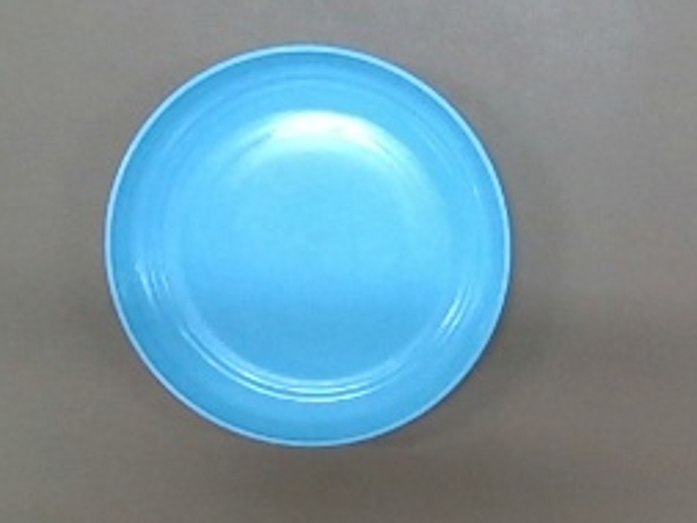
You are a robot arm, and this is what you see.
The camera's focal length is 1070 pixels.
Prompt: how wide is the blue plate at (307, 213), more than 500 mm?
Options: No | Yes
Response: No

